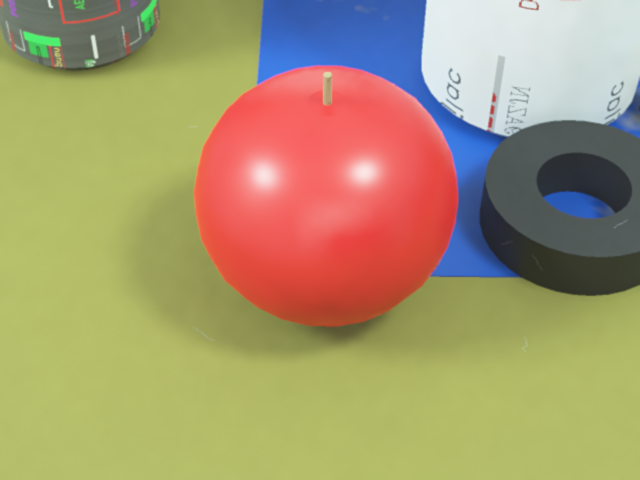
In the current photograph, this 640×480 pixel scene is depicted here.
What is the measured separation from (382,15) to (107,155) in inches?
5.38

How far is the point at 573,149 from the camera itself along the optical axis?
1.308 feet

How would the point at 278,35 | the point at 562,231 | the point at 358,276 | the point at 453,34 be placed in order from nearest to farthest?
the point at 358,276 → the point at 562,231 → the point at 453,34 → the point at 278,35

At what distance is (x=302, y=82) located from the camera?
0.337 metres

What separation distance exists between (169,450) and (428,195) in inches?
4.18

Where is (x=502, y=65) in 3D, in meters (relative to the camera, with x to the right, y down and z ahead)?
(0.064, -0.061, 0.402)

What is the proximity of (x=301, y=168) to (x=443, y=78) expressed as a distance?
0.417ft

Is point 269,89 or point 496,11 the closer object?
point 269,89

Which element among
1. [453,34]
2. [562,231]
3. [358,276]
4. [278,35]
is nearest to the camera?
[358,276]

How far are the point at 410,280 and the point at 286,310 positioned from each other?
3.8 centimetres

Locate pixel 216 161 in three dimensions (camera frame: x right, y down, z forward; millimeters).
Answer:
(-30, -23, 333)

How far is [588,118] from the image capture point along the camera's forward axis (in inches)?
16.47

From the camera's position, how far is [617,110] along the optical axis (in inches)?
16.79

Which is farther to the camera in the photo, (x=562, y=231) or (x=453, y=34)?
(x=453, y=34)

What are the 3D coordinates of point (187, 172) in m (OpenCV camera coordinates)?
(-0.048, -0.025, 0.418)

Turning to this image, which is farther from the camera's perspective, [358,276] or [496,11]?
[496,11]

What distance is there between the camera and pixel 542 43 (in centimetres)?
39.0

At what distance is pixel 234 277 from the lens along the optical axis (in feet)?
1.110

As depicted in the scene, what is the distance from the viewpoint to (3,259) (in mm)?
388

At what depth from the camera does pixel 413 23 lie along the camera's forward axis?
1.575 feet

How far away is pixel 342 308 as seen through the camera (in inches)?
13.13

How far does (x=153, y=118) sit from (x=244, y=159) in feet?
0.405

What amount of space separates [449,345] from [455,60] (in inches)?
4.39
